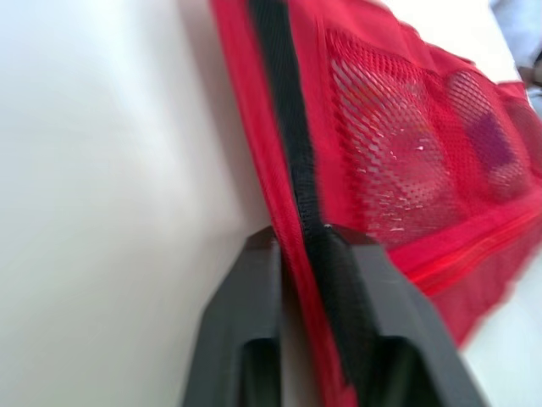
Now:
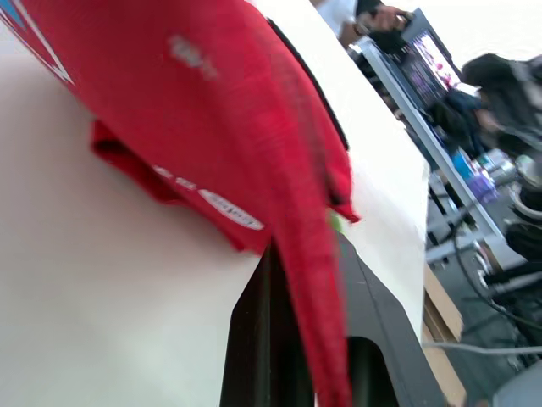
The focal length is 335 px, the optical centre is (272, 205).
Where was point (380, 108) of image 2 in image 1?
out of view
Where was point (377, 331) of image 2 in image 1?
on the gripper
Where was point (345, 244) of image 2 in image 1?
on the gripper
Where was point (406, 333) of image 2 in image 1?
on the gripper
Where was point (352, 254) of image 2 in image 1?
on the gripper
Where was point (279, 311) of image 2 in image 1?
on the gripper
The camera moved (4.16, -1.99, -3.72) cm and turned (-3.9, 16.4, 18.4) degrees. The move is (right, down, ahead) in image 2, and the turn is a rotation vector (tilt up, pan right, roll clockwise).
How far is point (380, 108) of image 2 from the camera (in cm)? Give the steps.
Match in image 1: out of view, so can't triangulate
Depth by eye ~ 72.3 cm
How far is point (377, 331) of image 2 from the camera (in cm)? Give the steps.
Match in image 1: it moves with the camera, so can't triangulate
Depth by eye ~ 6.2 cm
